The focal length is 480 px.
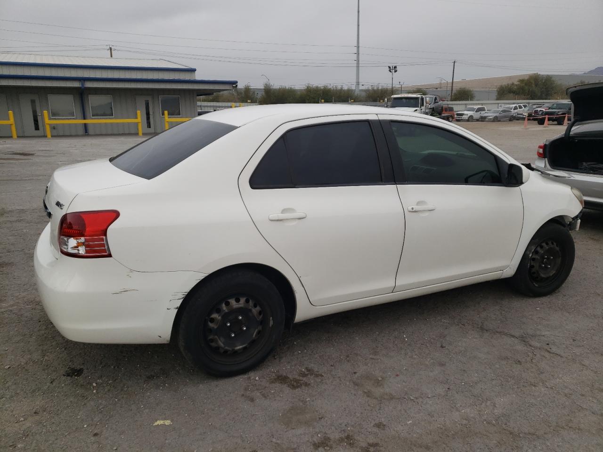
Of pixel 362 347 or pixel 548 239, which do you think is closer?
pixel 362 347

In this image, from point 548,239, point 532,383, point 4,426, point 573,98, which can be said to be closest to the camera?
point 4,426

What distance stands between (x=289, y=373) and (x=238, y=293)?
0.66m

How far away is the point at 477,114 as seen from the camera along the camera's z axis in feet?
154

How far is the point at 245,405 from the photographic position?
9.06ft

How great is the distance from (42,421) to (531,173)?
4117 millimetres

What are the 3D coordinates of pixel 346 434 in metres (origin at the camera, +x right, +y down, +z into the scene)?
(0.24, 1.11, 2.53)

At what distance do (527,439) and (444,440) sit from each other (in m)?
0.44

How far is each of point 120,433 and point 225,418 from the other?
549mm

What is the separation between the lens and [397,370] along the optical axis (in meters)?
3.13

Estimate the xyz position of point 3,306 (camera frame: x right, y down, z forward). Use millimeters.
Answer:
(-2421, 655, 3871)

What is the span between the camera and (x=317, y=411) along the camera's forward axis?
271 centimetres

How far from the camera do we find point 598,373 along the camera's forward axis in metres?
3.11

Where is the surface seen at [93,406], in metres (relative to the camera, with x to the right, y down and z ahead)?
(-1.19, 1.03, 2.72)

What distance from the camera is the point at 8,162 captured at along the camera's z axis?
1255 centimetres

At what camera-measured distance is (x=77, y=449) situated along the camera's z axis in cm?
238

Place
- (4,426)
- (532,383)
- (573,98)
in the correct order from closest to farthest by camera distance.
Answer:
(4,426) → (532,383) → (573,98)

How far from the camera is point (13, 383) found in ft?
9.46

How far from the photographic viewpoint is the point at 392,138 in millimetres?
3479

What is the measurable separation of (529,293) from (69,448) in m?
3.74

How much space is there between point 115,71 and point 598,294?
2948cm

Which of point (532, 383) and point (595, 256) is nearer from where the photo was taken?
point (532, 383)

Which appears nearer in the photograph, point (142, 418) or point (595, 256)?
point (142, 418)
